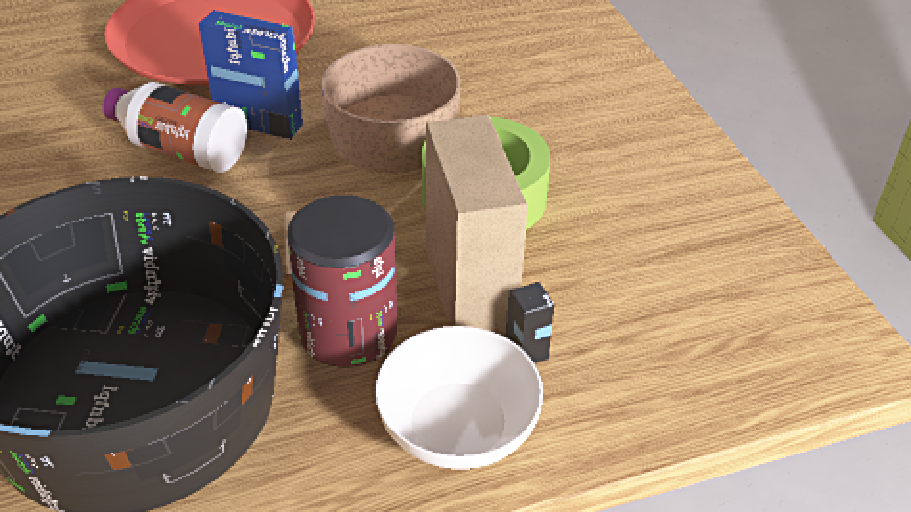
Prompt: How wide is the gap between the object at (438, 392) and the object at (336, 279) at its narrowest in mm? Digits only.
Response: 26

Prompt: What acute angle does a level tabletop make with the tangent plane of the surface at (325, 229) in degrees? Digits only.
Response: 0

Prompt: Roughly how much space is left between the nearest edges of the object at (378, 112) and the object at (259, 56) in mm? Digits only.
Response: 24

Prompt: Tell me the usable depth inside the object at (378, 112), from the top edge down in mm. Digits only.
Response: 54

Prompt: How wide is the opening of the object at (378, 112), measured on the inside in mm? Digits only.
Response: 120

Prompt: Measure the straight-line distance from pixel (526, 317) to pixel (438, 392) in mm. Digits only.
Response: 83

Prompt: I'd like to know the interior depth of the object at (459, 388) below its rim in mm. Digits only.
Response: 34

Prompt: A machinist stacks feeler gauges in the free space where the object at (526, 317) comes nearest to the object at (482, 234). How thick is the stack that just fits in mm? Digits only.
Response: 4

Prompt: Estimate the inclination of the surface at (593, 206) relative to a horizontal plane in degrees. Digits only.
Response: 0

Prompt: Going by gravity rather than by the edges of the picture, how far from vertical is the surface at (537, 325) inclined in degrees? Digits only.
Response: 0

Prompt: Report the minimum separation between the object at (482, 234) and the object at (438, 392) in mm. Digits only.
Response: 16

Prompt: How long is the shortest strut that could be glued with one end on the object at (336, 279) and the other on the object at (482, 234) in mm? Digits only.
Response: 38

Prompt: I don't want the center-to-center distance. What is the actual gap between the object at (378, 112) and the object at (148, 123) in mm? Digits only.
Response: 71

